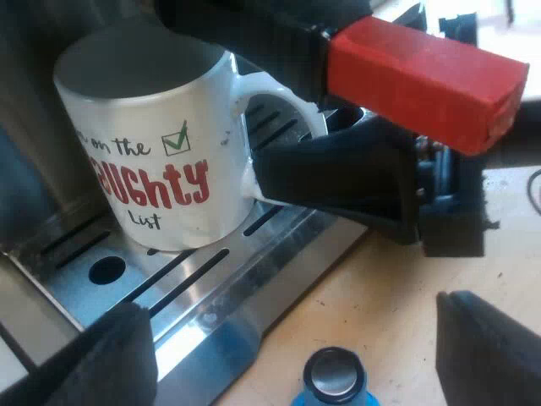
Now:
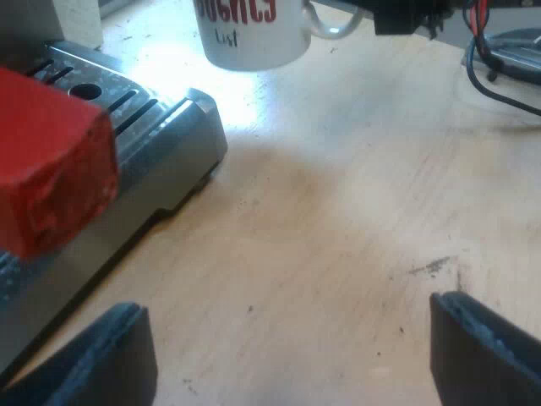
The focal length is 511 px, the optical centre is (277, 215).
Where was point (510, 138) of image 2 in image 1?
out of view
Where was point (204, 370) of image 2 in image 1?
hidden
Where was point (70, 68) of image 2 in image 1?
hidden
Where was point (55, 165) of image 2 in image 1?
[508, 94]
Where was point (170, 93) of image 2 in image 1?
hidden
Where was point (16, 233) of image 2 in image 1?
[480, 135]
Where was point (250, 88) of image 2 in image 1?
hidden
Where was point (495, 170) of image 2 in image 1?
out of view
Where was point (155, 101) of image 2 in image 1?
hidden
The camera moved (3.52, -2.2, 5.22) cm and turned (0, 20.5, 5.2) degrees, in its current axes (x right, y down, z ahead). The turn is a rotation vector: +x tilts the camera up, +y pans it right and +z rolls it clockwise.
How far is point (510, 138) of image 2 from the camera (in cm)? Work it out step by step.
Match in image 1: out of view, so can't triangulate
Estimated depth ≈ 42.0 cm
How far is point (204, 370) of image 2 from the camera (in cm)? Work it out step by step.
Match in image 1: hidden, so can't triangulate
Estimated depth ≈ 25.2 cm
